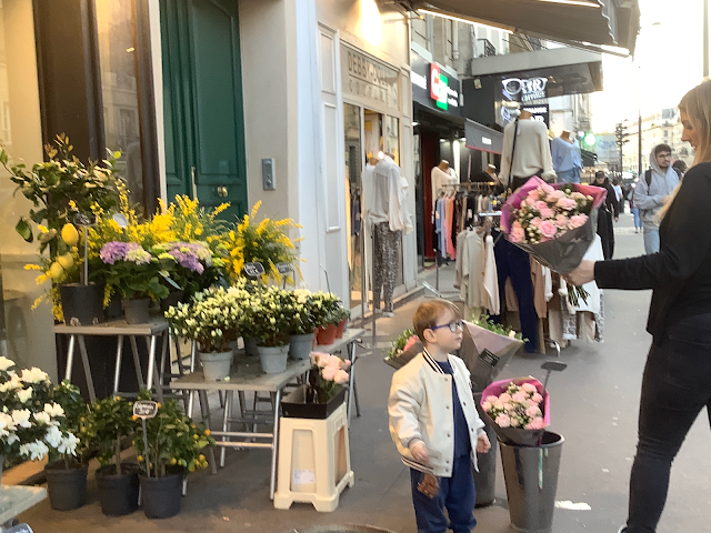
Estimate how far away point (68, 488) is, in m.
3.36
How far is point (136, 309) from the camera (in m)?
3.65
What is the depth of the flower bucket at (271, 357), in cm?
351.4
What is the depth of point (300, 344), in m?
3.83
